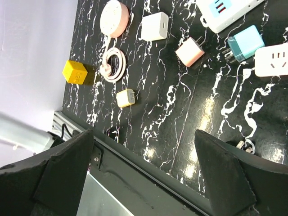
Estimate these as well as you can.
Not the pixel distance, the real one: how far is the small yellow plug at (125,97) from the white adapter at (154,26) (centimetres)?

18.8 cm.

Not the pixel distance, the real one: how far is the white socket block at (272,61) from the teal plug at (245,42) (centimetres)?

5.2 cm.

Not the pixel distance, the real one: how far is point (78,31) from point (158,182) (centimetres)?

63.0 cm.

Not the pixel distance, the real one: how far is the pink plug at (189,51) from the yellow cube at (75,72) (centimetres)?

42.5 cm.

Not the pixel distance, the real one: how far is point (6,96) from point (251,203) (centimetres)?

84.6 cm.

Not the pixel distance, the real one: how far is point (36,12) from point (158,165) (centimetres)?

71.5 cm.

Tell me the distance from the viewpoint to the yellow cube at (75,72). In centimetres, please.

61.2 cm.

